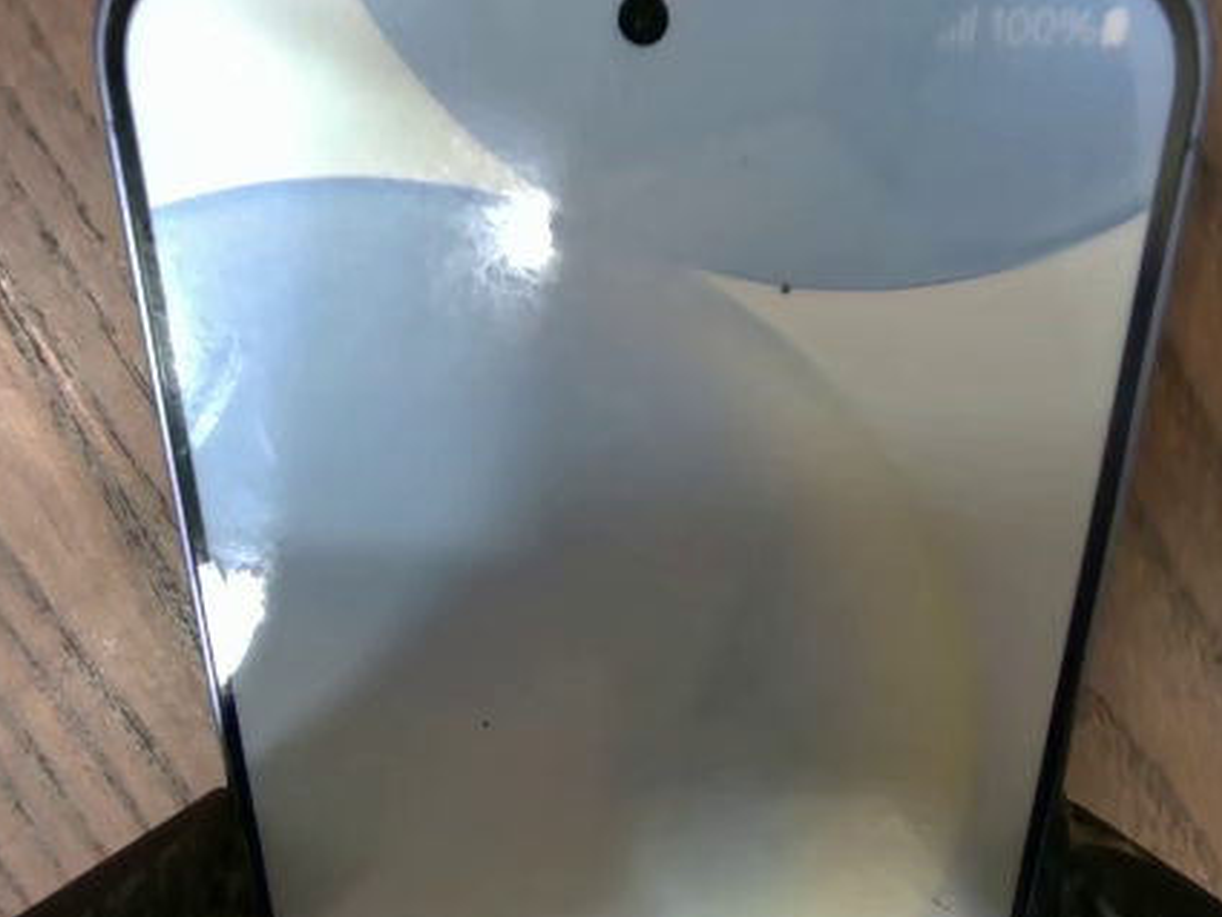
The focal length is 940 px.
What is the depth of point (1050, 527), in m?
0.073
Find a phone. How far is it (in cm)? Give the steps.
Position in the image: (651, 283)
Endpoints: (182, 511), (1114, 511)
Size in the image = 1114 - 182 = 932 px
True size ≈ 7.3 cm
Distance from the camera = focal length × true size / size in the image = 940 × 7.3 / 932 = 7.4 cm
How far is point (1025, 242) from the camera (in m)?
0.065
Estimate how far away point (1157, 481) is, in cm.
8.6
